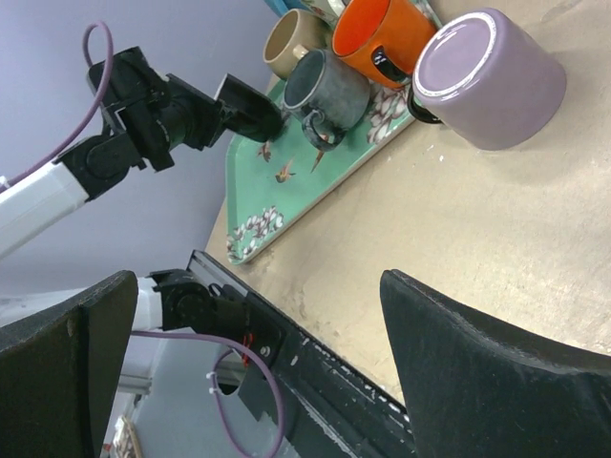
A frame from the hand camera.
[request] To switch this shot from landscape to portrait, suppose you rotate it a quarter turn to the right, clockwise. Would the mauve mug at 489,80 then sit above or below the orange mug at 385,31?
[reply] below
[request] Which side edge, left or right, would the mauve mug at 489,80 leave the frame through if it took the shortest horizontal path out?
[reply] right
[request] If the wrist camera were remounted upside down, on which side of the gripper would the orange mug at 385,31 show up in its photos, right or left?
[reply] left
